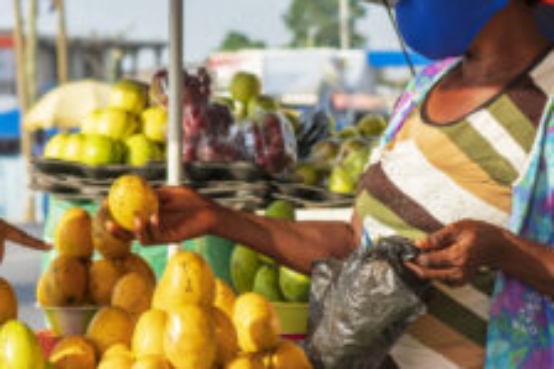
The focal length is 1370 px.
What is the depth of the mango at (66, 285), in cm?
348.4
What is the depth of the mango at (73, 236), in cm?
352.0
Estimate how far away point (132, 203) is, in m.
3.20
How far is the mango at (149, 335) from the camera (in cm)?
284.2
